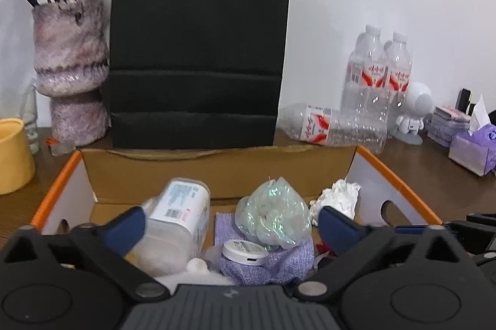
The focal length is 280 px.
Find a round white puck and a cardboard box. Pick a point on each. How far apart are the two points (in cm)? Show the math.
Round white puck: at (244, 253), depth ≈ 21.5 cm
Cardboard box: at (219, 167), depth ≈ 29.8 cm
Offset across the image ≈ 6.8 cm
Depth offset = 29.8 - 21.5 = 8.3 cm
Distance = sqrt(offset across the image^2 + depth offset^2) = sqrt(6.8^2 + 8.3^2) = 10.7 cm
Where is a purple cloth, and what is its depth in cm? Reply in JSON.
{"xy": [271, 263], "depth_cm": 21.4}
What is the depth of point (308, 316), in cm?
4.9
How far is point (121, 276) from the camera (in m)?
0.06
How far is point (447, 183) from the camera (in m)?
0.38
